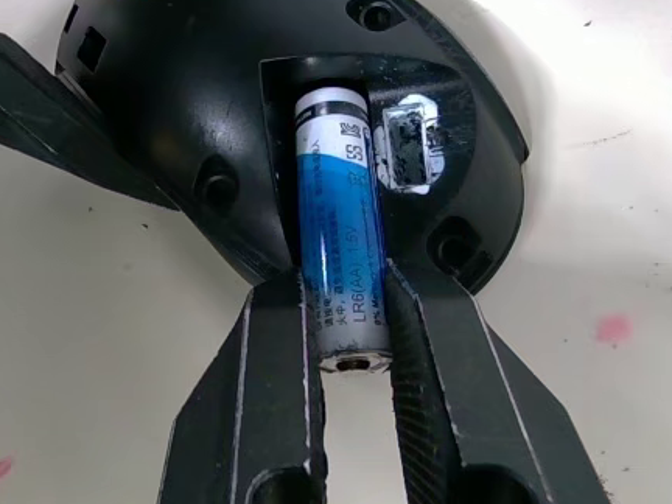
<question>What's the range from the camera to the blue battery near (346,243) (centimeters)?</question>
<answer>9.7 cm</answer>
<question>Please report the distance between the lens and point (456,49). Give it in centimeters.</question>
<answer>11.1 cm</answer>
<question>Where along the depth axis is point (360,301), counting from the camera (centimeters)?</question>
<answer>9.3 cm</answer>
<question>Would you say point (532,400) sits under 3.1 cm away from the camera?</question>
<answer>No</answer>
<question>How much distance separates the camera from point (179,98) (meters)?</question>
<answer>0.111 m</answer>
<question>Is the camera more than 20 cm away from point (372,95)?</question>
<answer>No</answer>
